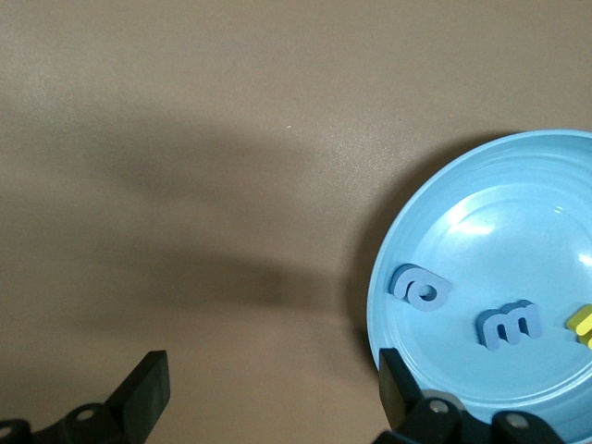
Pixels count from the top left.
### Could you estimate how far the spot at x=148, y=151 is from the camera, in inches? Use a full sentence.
The z-distance from the camera to the spot at x=148, y=151 is 8.1 inches.

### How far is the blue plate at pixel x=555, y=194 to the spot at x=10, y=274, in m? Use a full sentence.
Going straight from the blue plate at pixel x=555, y=194 to the spot at x=10, y=274 covers 0.332 meters.

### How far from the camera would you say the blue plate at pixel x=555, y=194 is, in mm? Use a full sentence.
In this image, the depth of the blue plate at pixel x=555, y=194 is roughly 211 millimeters.

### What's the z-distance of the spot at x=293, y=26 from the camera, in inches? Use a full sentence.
The distance from the camera to the spot at x=293, y=26 is 7.8 inches.

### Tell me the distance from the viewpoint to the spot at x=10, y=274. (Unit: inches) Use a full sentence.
The z-distance from the camera to the spot at x=10, y=274 is 8.5 inches.

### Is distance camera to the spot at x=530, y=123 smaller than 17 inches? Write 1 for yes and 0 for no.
1

